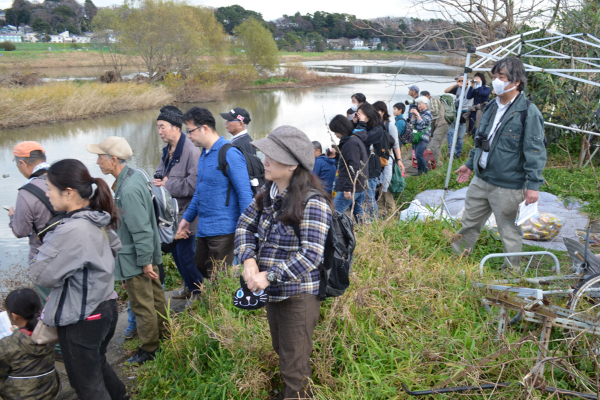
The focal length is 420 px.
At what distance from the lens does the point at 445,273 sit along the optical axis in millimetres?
3221

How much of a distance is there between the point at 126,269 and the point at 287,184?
158 cm

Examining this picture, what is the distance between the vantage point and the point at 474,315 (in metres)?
2.76

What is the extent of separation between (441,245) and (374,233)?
2.28 feet

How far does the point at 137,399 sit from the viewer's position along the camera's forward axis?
2.79m

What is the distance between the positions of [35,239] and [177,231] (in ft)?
3.42

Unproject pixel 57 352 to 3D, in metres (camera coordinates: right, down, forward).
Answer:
(-1.99, 1.25, 3.45)

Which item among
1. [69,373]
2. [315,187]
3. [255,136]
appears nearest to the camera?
[315,187]

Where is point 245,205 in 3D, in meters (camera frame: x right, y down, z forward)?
(-0.43, 0.04, 3.31)

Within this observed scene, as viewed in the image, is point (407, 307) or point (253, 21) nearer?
point (407, 307)

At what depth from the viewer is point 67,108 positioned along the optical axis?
1603 cm

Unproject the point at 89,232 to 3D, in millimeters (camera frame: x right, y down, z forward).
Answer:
(-1100, 169, 2195)

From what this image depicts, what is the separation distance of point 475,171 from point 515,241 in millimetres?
669

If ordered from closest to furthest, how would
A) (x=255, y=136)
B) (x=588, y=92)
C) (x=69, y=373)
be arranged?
(x=69, y=373)
(x=588, y=92)
(x=255, y=136)

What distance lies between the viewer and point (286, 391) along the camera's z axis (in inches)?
84.2

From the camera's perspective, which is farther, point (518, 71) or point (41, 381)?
point (518, 71)

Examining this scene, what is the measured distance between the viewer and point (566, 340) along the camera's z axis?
2.18m

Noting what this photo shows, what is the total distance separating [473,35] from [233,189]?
27.3 feet

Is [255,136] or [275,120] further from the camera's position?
[275,120]

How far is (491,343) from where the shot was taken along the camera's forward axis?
2.44 metres

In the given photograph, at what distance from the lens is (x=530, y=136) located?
324 cm

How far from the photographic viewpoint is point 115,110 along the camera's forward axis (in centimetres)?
1802

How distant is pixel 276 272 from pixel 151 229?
142cm
